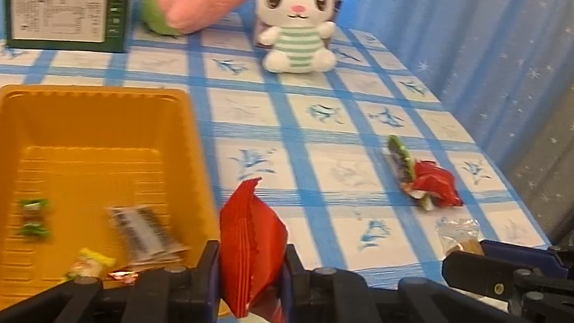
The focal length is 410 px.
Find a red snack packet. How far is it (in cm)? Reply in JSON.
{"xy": [250, 245], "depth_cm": 12.5}
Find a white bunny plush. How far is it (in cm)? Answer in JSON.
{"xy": [297, 25], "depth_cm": 62.1}
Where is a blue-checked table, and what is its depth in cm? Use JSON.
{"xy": [319, 113], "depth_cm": 59.3}
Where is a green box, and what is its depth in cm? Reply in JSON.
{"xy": [71, 5], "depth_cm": 54.7}
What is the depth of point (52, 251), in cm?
33.0
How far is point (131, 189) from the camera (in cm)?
41.0
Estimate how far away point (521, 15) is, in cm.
86.8
